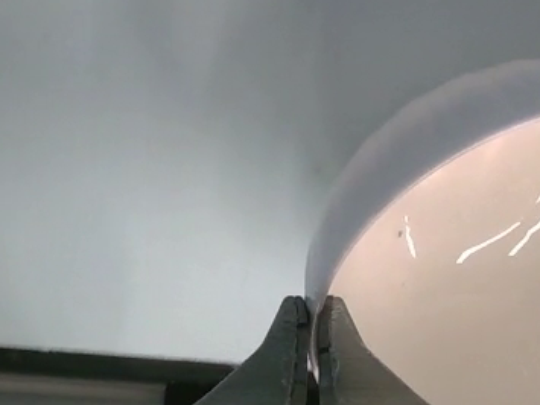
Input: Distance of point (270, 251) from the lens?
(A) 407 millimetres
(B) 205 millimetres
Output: B
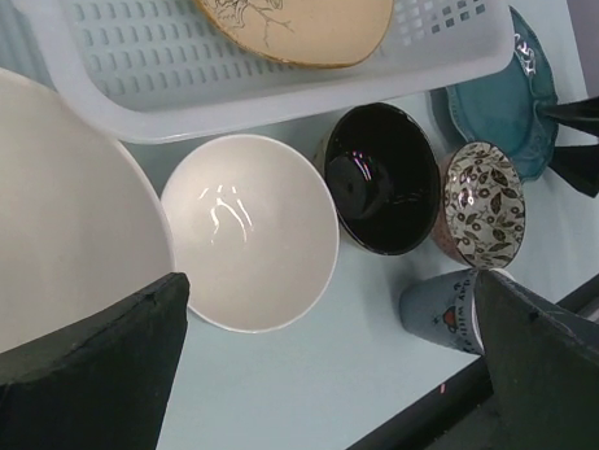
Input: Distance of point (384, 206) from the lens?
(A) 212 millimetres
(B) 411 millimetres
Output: B
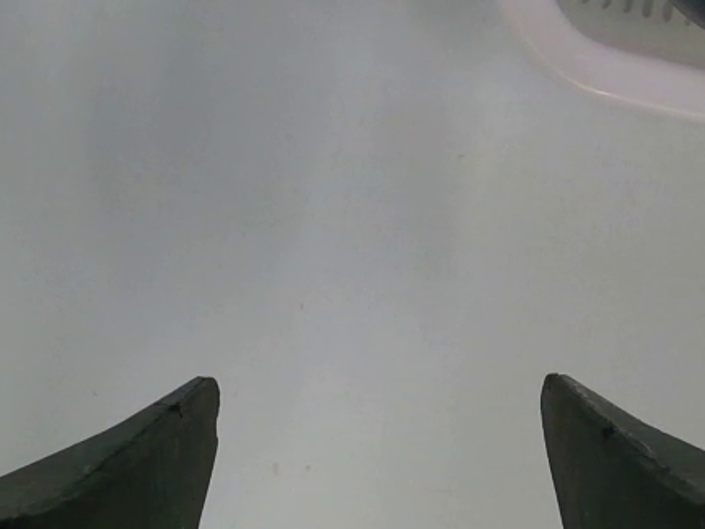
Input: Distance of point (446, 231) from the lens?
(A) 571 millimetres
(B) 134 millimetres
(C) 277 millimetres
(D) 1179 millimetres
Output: C
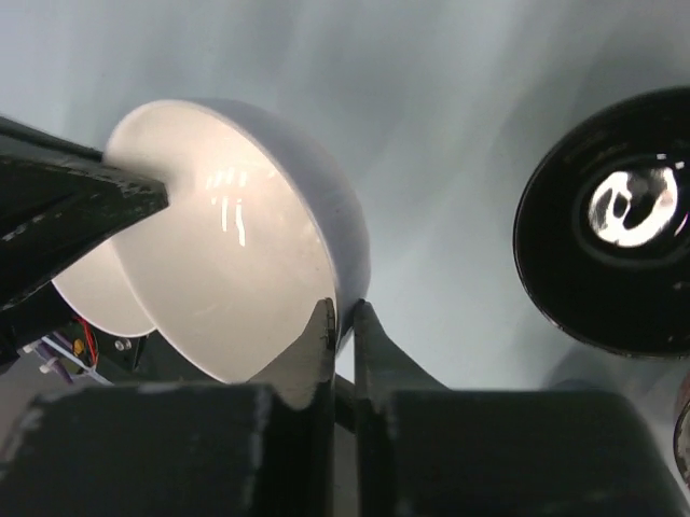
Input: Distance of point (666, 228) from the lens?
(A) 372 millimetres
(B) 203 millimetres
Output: B
